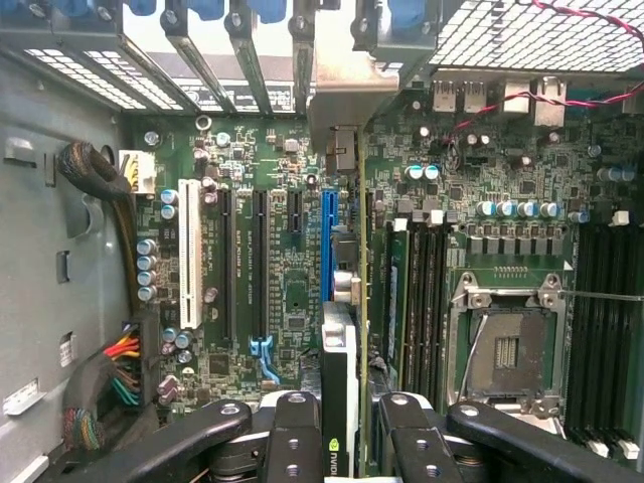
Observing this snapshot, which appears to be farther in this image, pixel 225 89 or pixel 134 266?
pixel 134 266

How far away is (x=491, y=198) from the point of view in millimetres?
245

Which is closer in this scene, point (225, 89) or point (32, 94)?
point (32, 94)

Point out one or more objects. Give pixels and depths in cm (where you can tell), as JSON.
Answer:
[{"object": "empty CPU socket", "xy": [509, 352], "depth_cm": 25.4}, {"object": "gpu", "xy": [340, 352]}]

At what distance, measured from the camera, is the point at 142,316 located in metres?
0.229

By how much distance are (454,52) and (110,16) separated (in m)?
0.144

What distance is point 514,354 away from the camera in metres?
0.254

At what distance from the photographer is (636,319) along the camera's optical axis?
257 mm

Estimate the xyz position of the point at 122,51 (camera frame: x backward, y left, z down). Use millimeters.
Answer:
(-138, 70, -68)

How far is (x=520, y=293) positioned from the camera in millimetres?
245

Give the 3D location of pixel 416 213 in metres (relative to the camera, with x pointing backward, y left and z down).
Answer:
(-0.226, -0.054, -0.018)

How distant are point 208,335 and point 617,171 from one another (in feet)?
0.887

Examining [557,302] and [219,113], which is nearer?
[219,113]

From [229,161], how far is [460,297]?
0.165m

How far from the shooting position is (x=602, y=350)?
0.255 m

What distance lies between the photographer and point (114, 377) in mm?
198

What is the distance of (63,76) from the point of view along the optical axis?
0.163m

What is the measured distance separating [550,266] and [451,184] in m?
0.084
